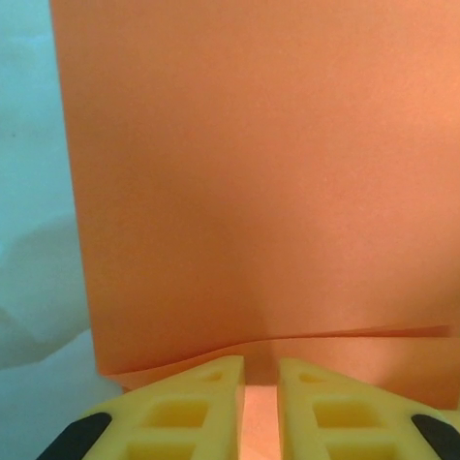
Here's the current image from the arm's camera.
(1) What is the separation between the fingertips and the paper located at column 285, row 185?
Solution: approx. 1.8 inches
